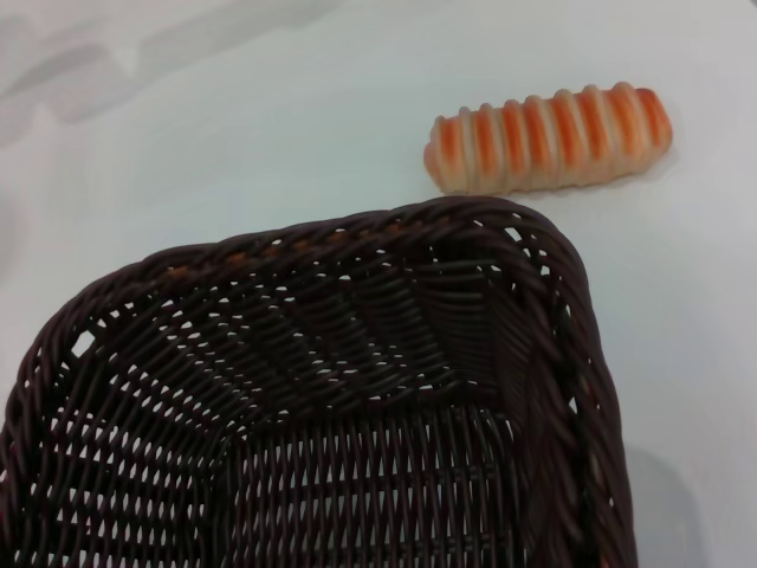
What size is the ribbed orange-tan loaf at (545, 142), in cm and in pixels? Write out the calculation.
True size ≈ 14.3 cm
Endpoints: (424, 162), (668, 122)
Apparent size = √((668 − 424)² + (162 − 122)²) = 247 px
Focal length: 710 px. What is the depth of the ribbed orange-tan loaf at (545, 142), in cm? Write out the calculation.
Depth = focal length × true size / apparent size = 710 × 14.3 / 247 = 41.1 cm
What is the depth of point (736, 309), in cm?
37.7
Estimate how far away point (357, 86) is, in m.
0.520
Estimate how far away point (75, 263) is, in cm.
44.4
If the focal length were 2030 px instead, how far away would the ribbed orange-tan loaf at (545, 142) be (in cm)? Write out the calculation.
Depth = focal length × true size / apparent size = 2030 × 14.3 / 247 = 117.5 cm
